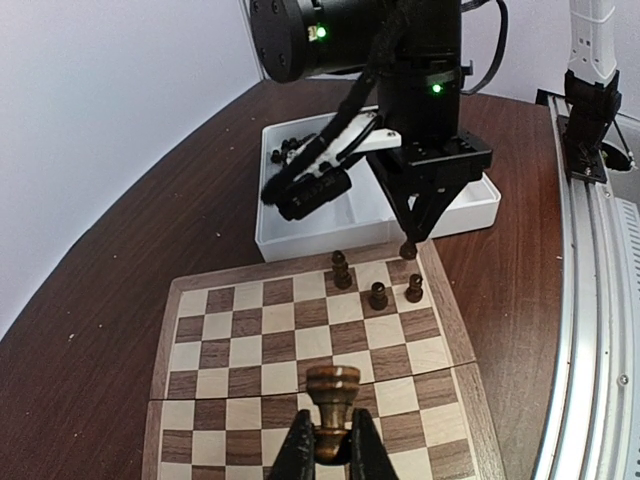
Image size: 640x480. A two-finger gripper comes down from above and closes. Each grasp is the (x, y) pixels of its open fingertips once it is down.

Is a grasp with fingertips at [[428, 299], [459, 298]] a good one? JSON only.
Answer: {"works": false, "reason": "misses"}

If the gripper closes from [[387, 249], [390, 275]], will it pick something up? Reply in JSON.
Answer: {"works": false, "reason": "misses"}

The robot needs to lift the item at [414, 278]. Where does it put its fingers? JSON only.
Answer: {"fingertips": [[399, 293], [430, 292]]}

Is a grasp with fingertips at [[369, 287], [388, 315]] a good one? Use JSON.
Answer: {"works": true}

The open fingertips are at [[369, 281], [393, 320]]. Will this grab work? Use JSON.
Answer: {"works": true}

